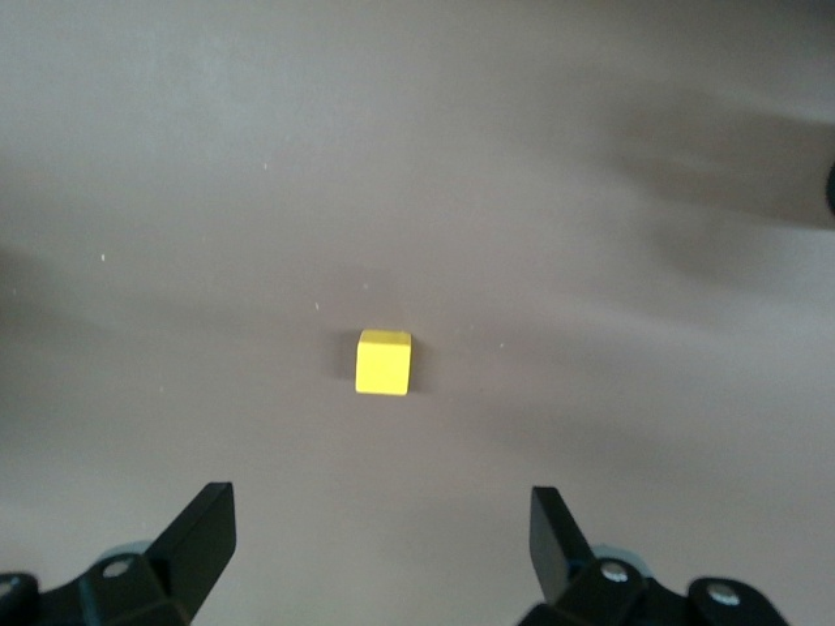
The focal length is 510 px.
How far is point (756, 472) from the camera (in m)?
0.551
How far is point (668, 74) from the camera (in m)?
0.461
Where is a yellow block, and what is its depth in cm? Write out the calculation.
Location: (384, 351)
Edges: (383, 330), (383, 394)
Span in the image = 394 - 330 = 64 px
Real span ~ 6.4 cm
Depth = focal length * real span / span in the image = 510 * 6.4 / 64 = 51.0 cm
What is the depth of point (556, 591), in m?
0.121
